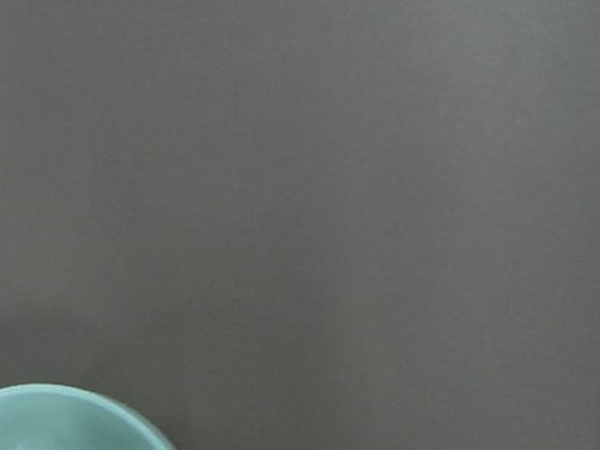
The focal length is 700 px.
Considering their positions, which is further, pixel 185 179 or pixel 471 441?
pixel 185 179

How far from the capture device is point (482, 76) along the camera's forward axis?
1.059 ft

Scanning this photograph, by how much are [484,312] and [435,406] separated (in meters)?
0.04

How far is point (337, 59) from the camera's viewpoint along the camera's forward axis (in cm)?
32.8

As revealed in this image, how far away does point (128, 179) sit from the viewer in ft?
1.08

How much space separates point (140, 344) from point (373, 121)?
149 millimetres

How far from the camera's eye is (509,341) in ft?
1.02

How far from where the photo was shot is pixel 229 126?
1.078 feet

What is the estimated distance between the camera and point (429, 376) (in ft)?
1.02

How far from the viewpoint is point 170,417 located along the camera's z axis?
0.32m

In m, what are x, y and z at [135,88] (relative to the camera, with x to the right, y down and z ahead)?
(-0.080, -0.067, 0.334)

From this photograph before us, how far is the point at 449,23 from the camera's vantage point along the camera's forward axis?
1.070 feet

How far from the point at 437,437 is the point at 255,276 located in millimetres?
104

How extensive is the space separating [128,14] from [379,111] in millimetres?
133

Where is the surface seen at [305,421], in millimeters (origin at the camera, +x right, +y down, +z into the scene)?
(2, 86, 312)

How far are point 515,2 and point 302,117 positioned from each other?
10.9cm

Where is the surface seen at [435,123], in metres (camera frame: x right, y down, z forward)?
(0.061, -0.046, 0.322)

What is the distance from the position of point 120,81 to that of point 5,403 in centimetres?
15.8

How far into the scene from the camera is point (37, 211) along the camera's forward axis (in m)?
0.33
